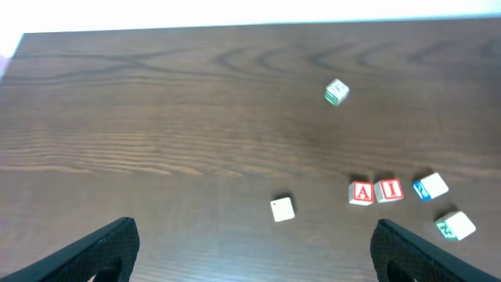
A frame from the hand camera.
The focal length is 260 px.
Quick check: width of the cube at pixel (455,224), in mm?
Maybe 41 millimeters.
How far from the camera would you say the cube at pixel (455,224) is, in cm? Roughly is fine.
About 37 centimeters.
